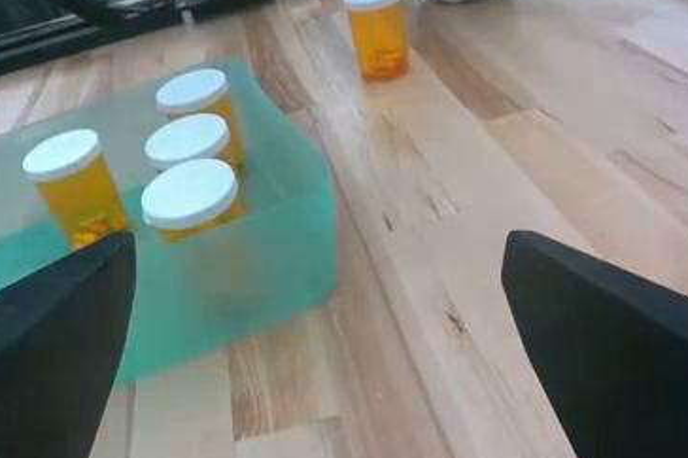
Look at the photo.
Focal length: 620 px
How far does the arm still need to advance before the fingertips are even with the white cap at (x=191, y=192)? 0.152m
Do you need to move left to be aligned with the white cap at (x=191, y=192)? Yes
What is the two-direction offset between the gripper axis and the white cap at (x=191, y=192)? 0.043m left and 0.057m down
